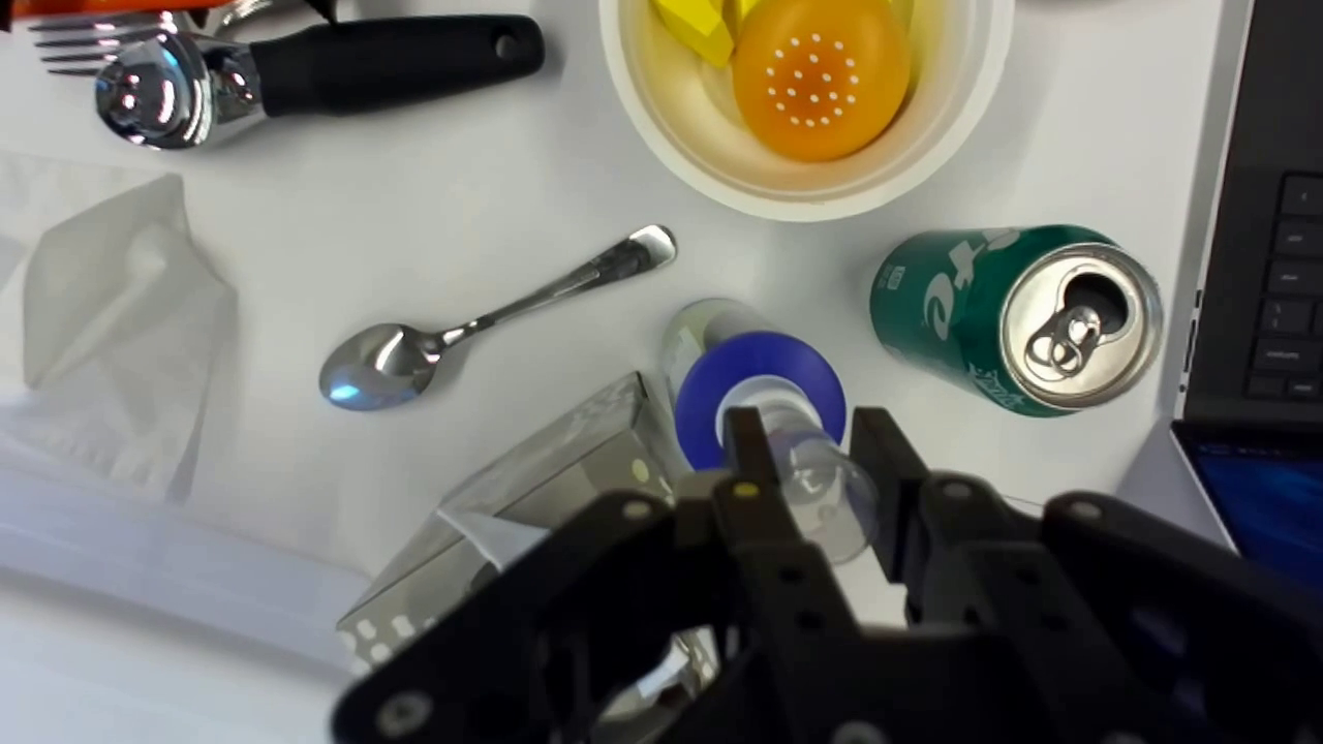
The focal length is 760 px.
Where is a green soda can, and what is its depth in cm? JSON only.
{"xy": [1017, 311], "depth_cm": 24.4}
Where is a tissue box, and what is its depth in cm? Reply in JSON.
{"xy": [608, 451], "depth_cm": 23.3}
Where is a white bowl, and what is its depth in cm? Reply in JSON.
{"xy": [673, 89], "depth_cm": 32.0}
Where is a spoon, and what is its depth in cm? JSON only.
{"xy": [378, 370], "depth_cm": 34.8}
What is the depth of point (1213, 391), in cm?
36.7
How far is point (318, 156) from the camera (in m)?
0.34
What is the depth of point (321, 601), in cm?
32.7
